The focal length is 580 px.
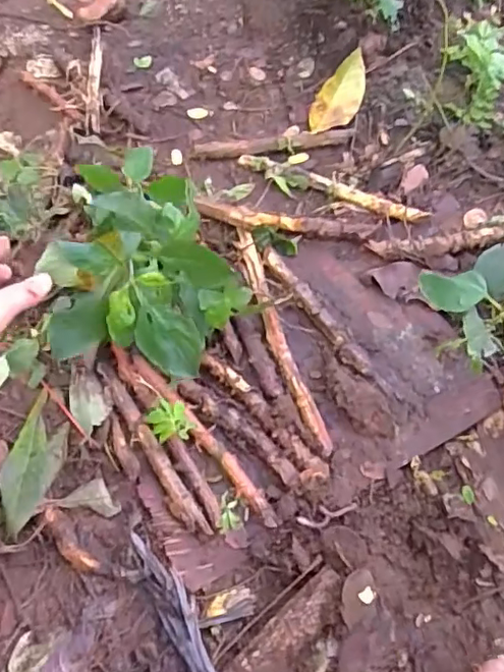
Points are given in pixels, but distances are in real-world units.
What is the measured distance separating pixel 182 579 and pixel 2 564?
19.3 centimetres

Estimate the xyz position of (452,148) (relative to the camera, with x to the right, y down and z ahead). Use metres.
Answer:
(0.268, -0.251, 0.754)

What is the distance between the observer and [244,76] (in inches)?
37.01

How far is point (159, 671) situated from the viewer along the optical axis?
56.7 cm

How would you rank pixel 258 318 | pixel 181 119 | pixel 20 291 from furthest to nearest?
pixel 181 119 → pixel 258 318 → pixel 20 291

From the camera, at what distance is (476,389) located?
671 mm

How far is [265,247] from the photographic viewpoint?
75.8cm

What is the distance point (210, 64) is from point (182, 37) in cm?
10.4

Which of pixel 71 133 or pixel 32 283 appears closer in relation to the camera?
pixel 32 283

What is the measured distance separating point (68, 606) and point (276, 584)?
21.3 centimetres

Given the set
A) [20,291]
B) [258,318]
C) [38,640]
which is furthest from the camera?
[258,318]

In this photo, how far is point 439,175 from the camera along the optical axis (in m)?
0.773

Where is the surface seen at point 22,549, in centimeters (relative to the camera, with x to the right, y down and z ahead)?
(-24.3, 22.7, 63.0)

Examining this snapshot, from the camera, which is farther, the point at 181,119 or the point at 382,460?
the point at 181,119

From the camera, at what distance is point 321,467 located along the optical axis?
629 mm

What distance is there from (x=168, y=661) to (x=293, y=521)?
180 mm

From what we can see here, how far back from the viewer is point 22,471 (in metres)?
0.666

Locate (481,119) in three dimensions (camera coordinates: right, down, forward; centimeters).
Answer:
(31.8, -30.0, 77.9)

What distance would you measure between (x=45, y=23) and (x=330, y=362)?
2.792 feet

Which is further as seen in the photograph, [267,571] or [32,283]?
[267,571]

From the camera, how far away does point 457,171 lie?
770mm

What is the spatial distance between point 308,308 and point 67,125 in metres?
0.518

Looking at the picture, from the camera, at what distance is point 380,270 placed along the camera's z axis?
727 millimetres
